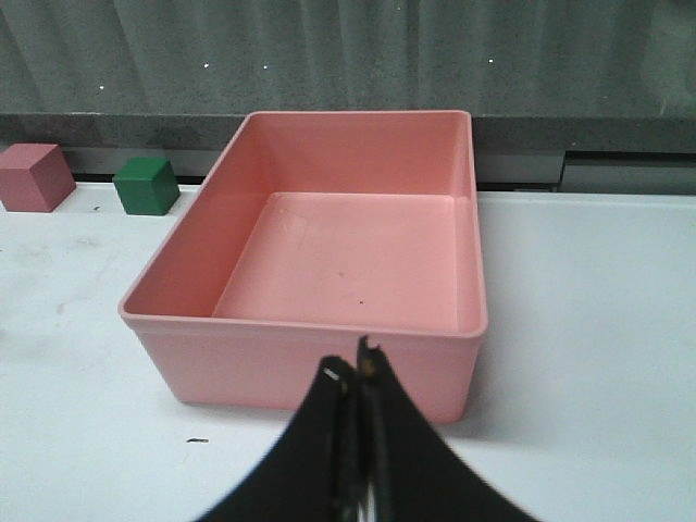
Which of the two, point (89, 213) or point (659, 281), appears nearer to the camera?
point (659, 281)

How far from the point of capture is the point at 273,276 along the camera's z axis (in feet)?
1.710

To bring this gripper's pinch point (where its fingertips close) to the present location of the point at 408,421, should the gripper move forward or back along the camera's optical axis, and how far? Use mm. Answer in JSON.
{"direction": "back", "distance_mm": 32}

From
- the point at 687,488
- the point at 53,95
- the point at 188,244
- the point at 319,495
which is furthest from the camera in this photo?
the point at 53,95

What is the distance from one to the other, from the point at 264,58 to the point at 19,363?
0.489 metres

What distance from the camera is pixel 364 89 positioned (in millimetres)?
637

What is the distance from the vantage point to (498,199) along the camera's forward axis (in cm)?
60.3

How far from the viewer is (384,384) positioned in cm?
9.7

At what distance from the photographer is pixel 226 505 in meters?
0.065

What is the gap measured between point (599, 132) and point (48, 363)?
1.845ft

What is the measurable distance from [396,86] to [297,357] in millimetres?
400

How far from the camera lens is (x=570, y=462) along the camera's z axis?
1.174 feet

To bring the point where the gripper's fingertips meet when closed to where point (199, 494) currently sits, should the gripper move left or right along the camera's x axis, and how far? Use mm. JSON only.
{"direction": "left", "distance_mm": 99}

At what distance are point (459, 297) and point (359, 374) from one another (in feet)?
1.233

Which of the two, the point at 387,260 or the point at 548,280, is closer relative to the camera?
the point at 548,280

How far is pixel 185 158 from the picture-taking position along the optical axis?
652 millimetres

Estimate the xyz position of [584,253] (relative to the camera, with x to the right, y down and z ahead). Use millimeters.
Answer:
(232, 5, 521)

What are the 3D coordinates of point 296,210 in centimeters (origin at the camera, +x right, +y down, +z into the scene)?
(-5.5, -4.3, 60.8)

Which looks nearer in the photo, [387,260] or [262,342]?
[262,342]

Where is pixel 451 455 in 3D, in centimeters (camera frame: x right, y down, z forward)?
(1.5, 2.9, 7.6)

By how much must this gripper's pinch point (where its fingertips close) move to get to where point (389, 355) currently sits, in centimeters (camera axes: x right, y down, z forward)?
(2.5, 3.5, 21.9)

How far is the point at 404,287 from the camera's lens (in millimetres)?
497

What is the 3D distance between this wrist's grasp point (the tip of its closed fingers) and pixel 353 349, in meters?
0.225

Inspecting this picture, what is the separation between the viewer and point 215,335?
349mm

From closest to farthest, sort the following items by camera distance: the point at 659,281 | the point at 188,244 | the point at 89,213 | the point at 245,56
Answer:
1. the point at 188,244
2. the point at 659,281
3. the point at 89,213
4. the point at 245,56

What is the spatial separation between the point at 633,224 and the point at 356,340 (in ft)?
1.217

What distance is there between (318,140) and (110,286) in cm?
26.3
